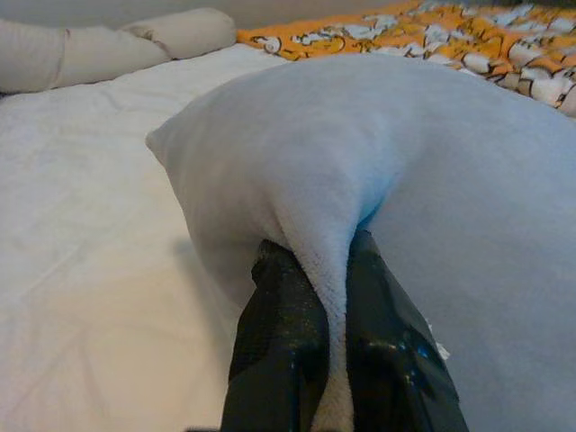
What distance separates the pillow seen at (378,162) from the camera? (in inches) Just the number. 4.0
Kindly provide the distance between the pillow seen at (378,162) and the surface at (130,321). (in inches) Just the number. 12.6
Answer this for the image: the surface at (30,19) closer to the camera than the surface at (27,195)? No
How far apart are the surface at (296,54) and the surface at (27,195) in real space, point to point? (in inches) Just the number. 27.6
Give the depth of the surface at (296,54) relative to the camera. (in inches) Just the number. 37.5
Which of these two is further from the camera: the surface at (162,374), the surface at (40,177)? surface at (40,177)
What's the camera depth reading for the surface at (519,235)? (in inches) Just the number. 4.0
